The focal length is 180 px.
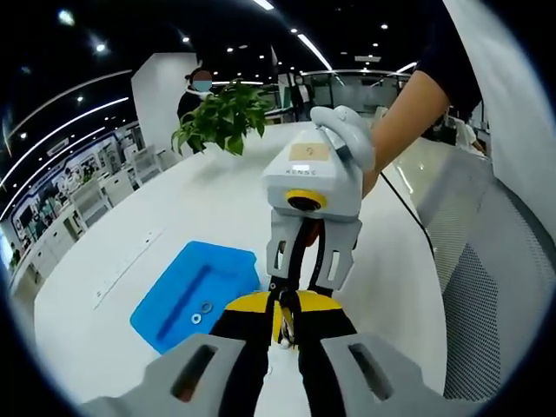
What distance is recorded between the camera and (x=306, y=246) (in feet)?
0.629

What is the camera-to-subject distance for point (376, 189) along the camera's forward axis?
410 mm

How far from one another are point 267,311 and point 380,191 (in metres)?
0.414

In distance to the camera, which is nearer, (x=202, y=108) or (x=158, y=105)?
(x=202, y=108)

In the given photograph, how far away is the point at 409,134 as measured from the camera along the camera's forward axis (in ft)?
0.551

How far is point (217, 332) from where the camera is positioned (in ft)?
0.197

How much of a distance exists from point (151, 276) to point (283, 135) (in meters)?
1.126

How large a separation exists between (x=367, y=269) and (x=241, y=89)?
2.353ft

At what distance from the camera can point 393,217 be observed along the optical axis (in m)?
0.314

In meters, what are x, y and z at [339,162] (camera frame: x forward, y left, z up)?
(0.108, -0.036, 0.029)

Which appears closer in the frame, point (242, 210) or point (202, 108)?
point (242, 210)

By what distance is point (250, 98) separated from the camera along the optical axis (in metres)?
0.590

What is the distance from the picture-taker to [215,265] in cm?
27.1

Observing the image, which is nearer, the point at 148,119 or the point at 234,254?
the point at 234,254

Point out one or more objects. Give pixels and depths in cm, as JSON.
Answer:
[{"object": "potted plant", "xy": [221, 117], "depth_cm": 52.9}]

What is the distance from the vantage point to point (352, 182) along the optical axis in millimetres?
117

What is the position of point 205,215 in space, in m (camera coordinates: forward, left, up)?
(0.428, 0.190, -0.017)

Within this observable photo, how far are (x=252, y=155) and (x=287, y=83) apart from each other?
1.434m
